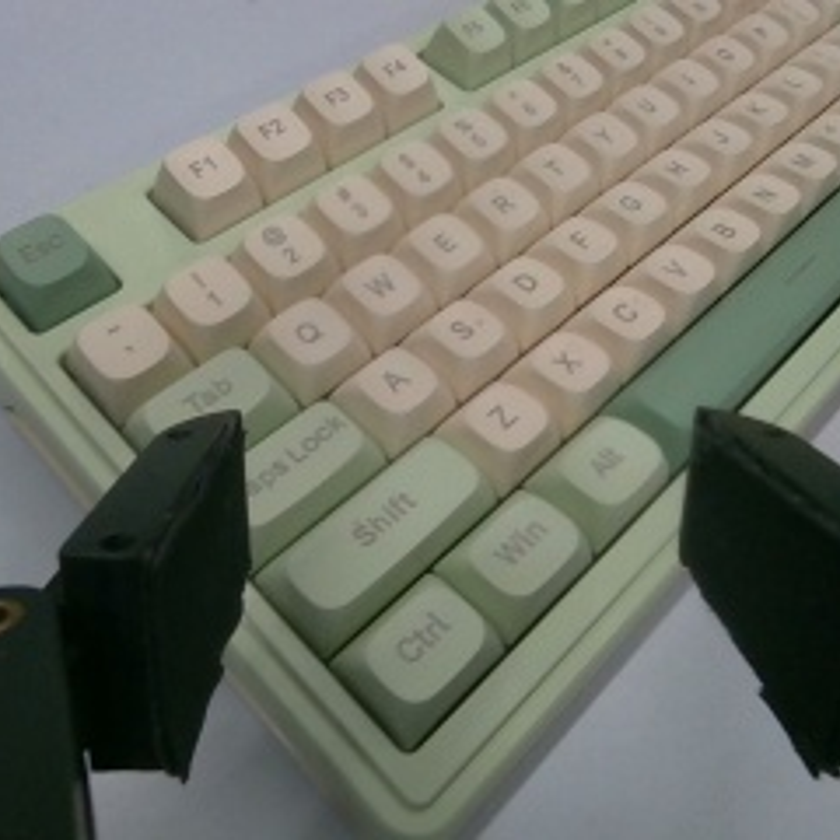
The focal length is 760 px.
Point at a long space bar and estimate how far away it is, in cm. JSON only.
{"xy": [726, 355], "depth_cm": 15.3}
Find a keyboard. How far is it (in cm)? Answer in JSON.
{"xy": [603, 218], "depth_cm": 17.3}
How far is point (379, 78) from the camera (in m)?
0.18
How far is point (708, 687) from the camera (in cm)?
14.2
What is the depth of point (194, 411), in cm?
13.4
